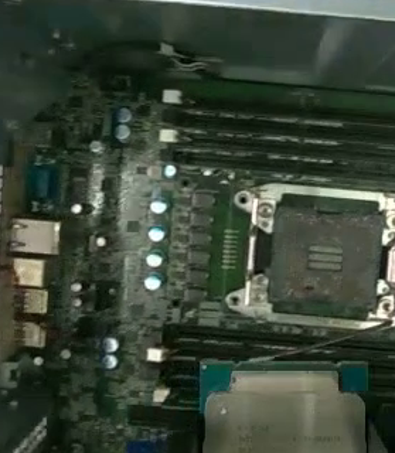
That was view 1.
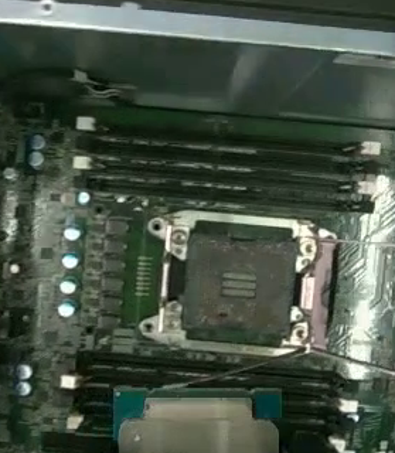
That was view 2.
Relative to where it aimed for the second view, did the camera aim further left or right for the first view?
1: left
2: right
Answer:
1: left
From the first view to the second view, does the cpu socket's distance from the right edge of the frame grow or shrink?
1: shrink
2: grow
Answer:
2: grow
